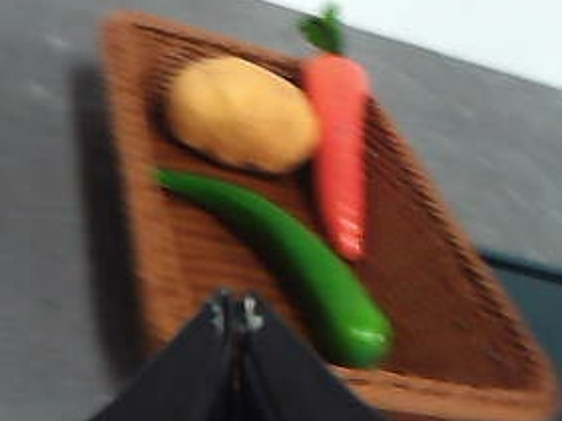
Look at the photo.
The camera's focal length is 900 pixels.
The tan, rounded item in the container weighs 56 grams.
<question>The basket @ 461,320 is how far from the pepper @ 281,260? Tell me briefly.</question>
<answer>About 9.4 cm apart.</answer>
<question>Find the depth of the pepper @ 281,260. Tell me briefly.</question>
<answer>About 46.3 cm from the camera.</answer>
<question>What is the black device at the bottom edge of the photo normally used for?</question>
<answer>It is used to grasp and pick up objects.</answer>
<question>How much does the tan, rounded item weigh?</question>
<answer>56 grams</answer>
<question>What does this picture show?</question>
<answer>A brown container on a grey surface holds a tan potato-like item, an orange-red carrot and a long green vegetable, with a dark gripper at the bottom of the view.</answer>
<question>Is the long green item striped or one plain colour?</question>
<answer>One plain colour</answer>
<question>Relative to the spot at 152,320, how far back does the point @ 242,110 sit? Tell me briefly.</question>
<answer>Something like 16.8 cm.</answer>
